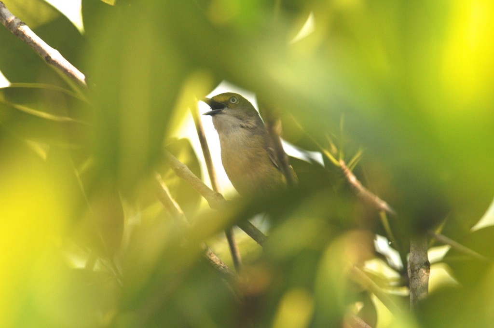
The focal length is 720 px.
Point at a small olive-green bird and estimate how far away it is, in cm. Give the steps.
Position in the image: (244, 145)
Opposite edges: (222, 93), (265, 194)
Size in pixels = √((265 − 222)² + (194 − 93)²) = 110 px
Real size ≈ 5.4 cm
Depth = focal length × real size ÷ size in pixels = 720 × 5.4 ÷ 110 = 35.3 cm
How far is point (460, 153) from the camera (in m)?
0.121
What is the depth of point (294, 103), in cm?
12.0
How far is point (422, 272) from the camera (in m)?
0.167
